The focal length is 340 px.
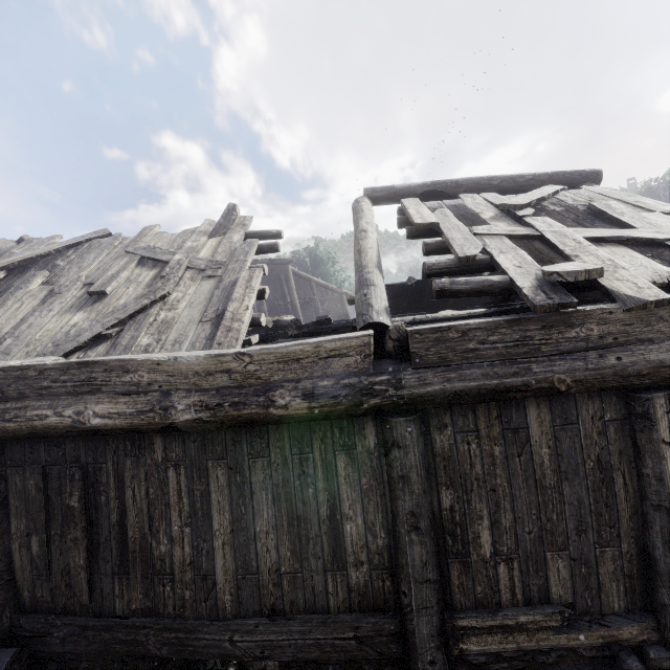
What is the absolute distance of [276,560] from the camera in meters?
3.60

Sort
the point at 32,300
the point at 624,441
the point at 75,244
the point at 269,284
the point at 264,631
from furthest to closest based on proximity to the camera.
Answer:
1. the point at 269,284
2. the point at 75,244
3. the point at 32,300
4. the point at 264,631
5. the point at 624,441

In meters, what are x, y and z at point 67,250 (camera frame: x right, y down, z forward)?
(-6.13, -1.93, 7.68)

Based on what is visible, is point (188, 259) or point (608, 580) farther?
point (188, 259)

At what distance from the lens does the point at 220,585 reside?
365 cm

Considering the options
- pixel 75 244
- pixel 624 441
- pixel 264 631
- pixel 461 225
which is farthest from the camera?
pixel 75 244

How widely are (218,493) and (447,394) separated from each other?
268cm

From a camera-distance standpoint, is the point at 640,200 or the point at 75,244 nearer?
the point at 640,200

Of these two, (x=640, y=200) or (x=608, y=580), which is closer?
(x=608, y=580)

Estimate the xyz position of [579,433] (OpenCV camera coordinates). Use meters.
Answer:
(2.39, 0.97, 3.28)

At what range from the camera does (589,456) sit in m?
3.27

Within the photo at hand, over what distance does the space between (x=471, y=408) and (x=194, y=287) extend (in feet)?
16.1

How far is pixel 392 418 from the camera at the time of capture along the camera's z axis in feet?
11.1

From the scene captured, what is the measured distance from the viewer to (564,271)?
318cm

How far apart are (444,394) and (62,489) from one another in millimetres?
4314

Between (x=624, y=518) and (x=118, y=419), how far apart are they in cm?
526

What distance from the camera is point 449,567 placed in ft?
11.1

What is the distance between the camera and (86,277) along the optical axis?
6.65 meters

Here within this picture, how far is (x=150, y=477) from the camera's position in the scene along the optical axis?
3.75m

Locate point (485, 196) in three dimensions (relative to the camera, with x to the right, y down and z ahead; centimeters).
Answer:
(307, -283, 684)

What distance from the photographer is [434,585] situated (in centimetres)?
332

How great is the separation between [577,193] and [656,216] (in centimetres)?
194

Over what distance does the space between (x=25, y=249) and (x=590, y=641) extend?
39.0ft
